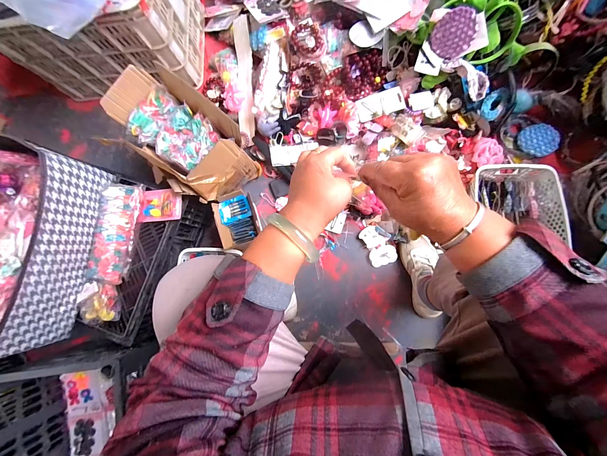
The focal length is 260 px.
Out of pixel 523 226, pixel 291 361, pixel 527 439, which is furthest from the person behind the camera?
pixel 291 361

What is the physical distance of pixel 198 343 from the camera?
0.244 meters

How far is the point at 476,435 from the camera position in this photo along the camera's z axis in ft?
0.659

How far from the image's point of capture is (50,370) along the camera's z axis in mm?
616

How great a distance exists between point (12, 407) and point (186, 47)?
1076mm

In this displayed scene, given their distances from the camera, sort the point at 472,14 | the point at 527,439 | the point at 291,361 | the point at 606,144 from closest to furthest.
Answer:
the point at 527,439, the point at 291,361, the point at 472,14, the point at 606,144

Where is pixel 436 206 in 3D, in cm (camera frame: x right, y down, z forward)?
(12.3, -2.0, 23.9)

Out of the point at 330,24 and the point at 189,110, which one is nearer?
the point at 189,110

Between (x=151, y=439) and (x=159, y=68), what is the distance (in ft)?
2.404

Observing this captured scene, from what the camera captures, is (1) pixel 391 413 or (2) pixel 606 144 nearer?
(1) pixel 391 413

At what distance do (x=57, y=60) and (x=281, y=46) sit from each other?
649 mm

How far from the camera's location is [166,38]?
0.701 meters

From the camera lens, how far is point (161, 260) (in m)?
0.648

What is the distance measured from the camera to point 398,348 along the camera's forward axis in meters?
0.726

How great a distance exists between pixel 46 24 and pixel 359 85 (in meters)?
0.739

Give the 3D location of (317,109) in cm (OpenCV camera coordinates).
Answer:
(4.1, -35.0, 76.2)

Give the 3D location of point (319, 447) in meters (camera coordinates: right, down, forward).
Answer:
(0.013, 0.171, 0.200)

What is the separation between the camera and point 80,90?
2.861 feet

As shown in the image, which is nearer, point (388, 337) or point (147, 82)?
point (147, 82)

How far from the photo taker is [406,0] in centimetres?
68.0

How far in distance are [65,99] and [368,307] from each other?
1277mm

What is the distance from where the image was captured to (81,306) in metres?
0.600

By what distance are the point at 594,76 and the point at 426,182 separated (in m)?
0.924
